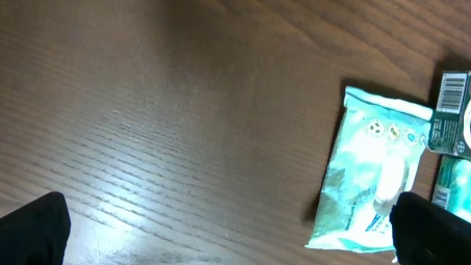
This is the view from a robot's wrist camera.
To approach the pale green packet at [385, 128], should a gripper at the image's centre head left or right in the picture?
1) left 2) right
2)
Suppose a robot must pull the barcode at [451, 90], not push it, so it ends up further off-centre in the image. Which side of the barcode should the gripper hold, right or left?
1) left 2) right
2)
